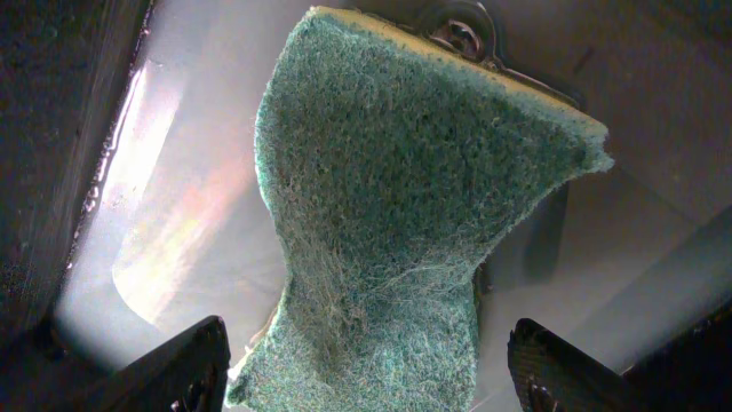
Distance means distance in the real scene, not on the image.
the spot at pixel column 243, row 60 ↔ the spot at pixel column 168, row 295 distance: 3.8 in.
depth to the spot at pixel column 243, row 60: 4.1 in.
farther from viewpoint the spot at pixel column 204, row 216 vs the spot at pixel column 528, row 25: The spot at pixel column 204, row 216.
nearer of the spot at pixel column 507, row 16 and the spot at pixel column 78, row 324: The spot at pixel column 507, row 16.
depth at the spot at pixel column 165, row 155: 4.8 in.
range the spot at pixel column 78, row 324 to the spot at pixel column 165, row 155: 3.7 in.
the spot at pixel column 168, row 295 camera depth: 5.7 in.
